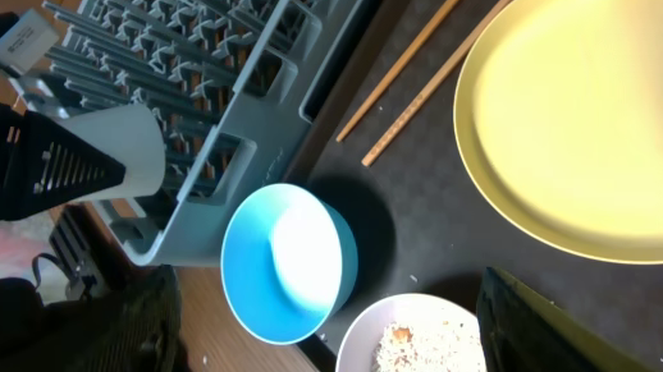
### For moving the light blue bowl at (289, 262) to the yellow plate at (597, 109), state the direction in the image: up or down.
up

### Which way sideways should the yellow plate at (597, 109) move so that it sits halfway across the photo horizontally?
left

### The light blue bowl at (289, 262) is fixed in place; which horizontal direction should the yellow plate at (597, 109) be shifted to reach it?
left

